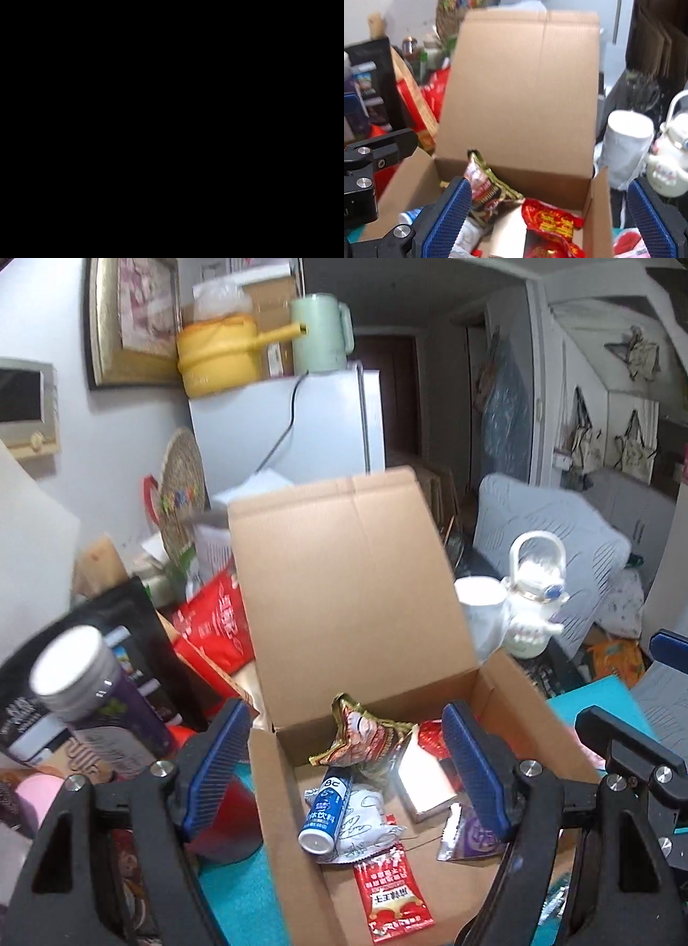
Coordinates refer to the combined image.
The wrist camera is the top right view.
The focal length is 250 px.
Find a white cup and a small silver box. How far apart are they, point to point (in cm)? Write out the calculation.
White cup: at (626, 153), depth ≈ 38.2 cm
Small silver box: at (508, 236), depth ≈ 29.6 cm
Offset across the image ≈ 20.2 cm
Depth offset = 38.2 − 29.6 = 8.6 cm
Straight-line distance = √(offset across the image² + depth offset²) = √(20.2² + 8.6²) = 22.0 cm
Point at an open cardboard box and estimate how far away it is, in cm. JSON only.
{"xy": [527, 86], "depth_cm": 35.6}
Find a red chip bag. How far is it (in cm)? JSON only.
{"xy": [553, 230], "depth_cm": 30.2}
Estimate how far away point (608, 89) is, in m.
0.576
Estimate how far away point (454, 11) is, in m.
0.540
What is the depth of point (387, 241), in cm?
6.4
